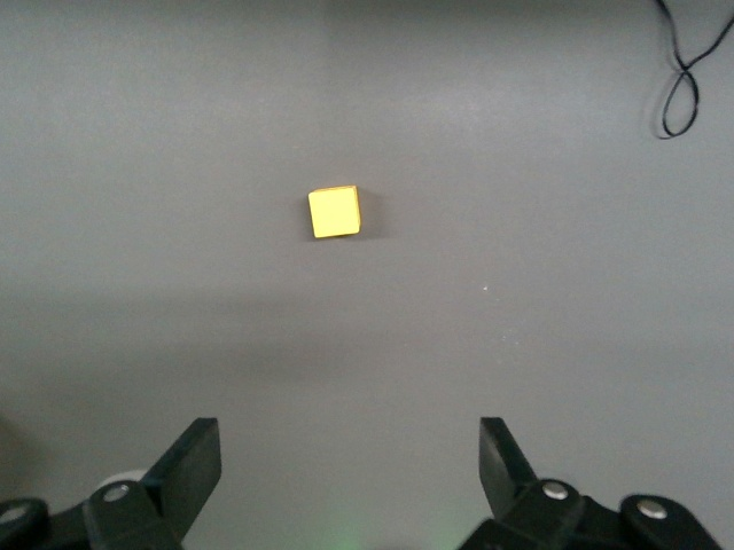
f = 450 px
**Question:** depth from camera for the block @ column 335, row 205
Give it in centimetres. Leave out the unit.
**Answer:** 49.2

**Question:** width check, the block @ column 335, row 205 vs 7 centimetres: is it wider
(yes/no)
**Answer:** no

